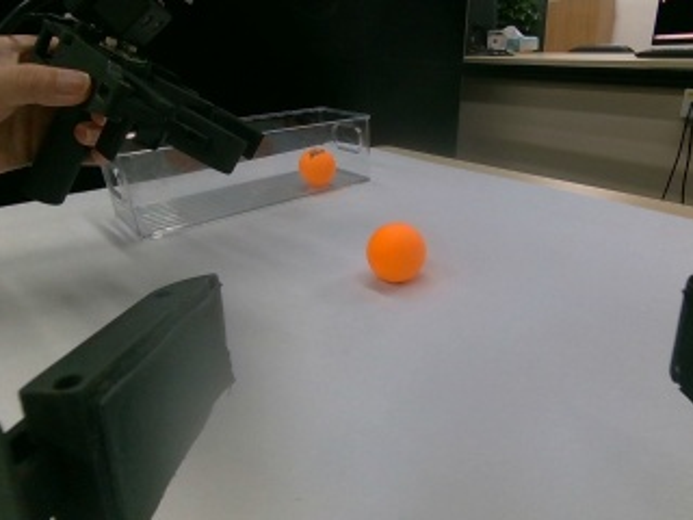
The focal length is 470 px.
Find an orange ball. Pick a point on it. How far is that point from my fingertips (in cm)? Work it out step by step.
Where the fingertips would meet: at (443, 287), depth ~ 11.2 cm
Orange ball: at (395, 248), depth ~ 29.6 cm
Forward = object depth - fingertip depth = 29.6 - 11.2 = 18.4 cm
Right of the fingertips ~ -1.6 cm
Down from the fingertips ~ -1.4 cm
Total distance = sqrt(forward**2 + right**2 + down**2) = sqrt(18.4**2 + (-1.6)**2 + (-1.4)**2) = 18.5 cm
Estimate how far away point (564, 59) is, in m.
1.541
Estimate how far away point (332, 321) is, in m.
0.274
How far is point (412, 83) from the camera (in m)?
1.049
